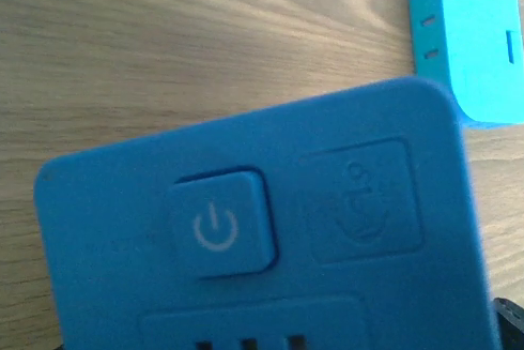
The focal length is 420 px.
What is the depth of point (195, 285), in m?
0.06
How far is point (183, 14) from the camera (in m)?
0.11
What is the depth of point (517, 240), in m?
0.19
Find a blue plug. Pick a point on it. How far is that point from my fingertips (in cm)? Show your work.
Where the fingertips would meet: pixel (317, 327), depth ≈ 9.5 cm
Blue plug: pixel (271, 268), depth ≈ 5.8 cm
Forward = object depth - fingertip depth = 5.8 - 9.5 = -3.7 cm
Right of the fingertips ≈ -0.7 cm
Down from the fingertips ≈ -2.2 cm
Straight-line distance = √(forward² + right² + down²) = √((-3.7)² + (-0.7)² + (-2.2)²) = 4.4 cm
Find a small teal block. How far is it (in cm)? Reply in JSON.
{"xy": [466, 32], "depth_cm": 15.7}
